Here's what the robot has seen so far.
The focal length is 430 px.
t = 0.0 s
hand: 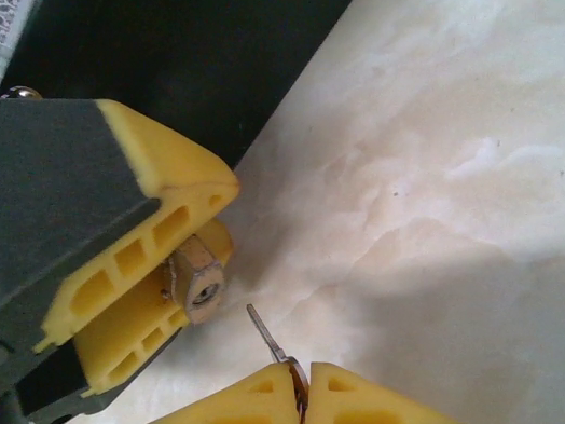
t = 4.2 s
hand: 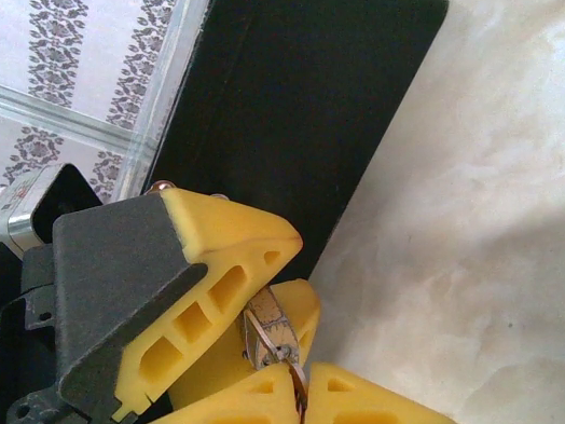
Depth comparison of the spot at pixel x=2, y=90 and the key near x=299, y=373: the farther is the spot at pixel x=2, y=90.
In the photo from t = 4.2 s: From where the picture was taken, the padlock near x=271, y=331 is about 0.113 metres away.
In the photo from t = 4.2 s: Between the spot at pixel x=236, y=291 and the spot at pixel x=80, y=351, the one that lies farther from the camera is the spot at pixel x=236, y=291.
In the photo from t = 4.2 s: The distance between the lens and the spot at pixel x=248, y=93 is 0.155 metres.
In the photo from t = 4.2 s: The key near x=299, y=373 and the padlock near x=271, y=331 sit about 0.030 metres from each other.
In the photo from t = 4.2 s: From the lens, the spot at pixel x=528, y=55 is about 0.127 metres away.
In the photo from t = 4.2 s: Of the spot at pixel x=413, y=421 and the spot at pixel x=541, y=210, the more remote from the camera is the spot at pixel x=541, y=210.
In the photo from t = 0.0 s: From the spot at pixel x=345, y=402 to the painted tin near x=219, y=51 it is 0.129 metres.
